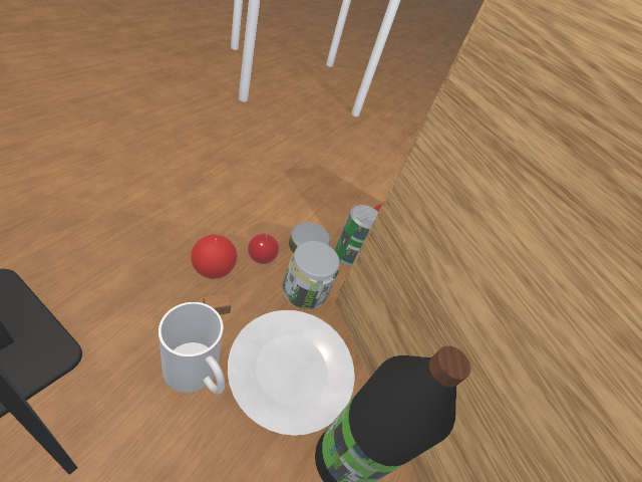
how far away is the block at <219, 302> from the bottle at <393, 417>
Report lengths in centimeters. Answer in JSON. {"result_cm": 37}
Does the bottle at <393, 417> sit beyond the 20 centimeters mark from the camera? Answer in JSON. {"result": true}
Find the distance between the spot at pixel <146, 315> and the camera. Report lengths in centimeters. Answer in JSON. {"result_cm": 60}
